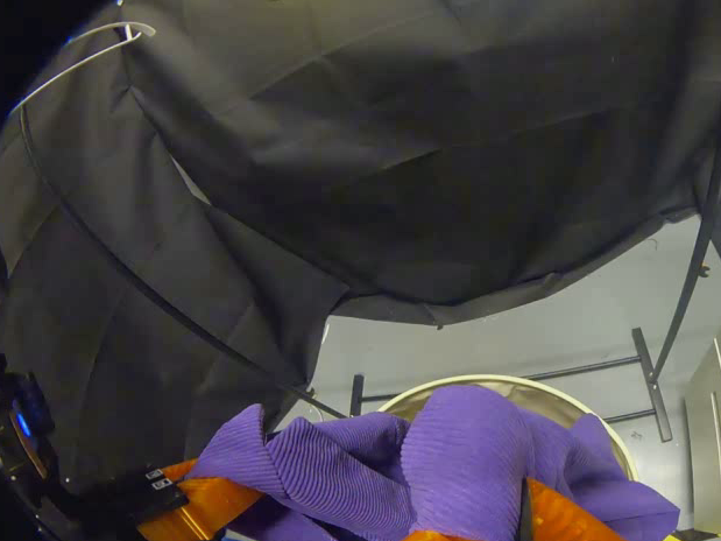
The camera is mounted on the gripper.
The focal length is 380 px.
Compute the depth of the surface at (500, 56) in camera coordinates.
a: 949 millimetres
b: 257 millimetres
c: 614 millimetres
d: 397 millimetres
c

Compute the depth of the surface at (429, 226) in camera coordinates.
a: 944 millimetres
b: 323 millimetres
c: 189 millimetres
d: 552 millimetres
a

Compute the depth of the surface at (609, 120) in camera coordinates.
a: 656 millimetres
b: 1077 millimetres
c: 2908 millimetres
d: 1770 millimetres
a

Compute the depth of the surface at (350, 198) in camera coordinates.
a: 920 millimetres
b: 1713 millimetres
a

